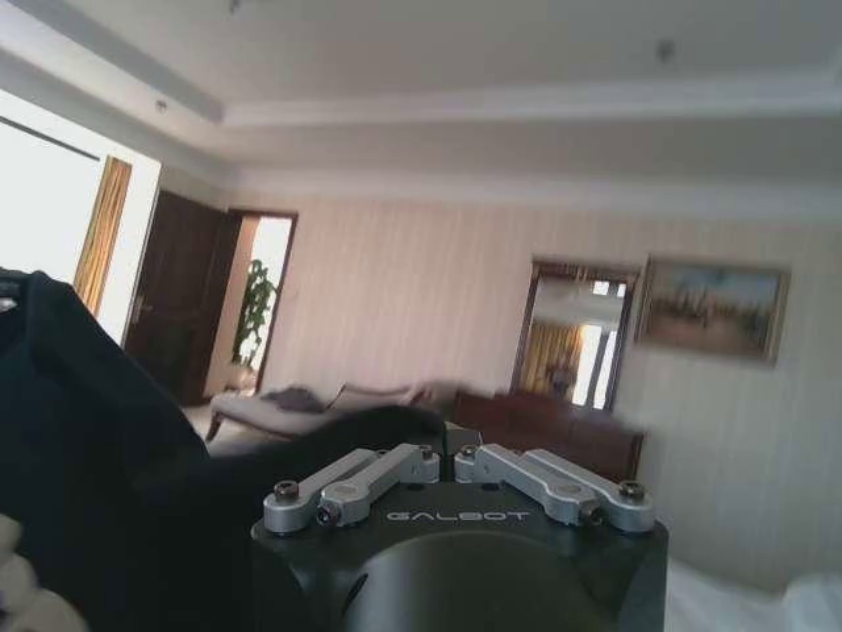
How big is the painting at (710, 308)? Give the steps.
Actual size ≈ 57.5 cm
Opposite edges: (705, 354), (717, 263)
Size in the image = √((717 - 705)² + (354 - 263)²) = 92 px
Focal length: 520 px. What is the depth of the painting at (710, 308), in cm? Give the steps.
Depth = focal length × actual size / size in the image = 520 × 57.5 / 92 = 325.0 cm
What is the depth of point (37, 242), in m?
4.538
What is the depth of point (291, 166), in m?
4.655
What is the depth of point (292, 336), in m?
4.590
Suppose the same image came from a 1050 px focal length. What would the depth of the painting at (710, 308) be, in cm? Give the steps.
Depth = focal length × actual size / size in the image = 1050 × 57.5 / 92 = 656.2 cm
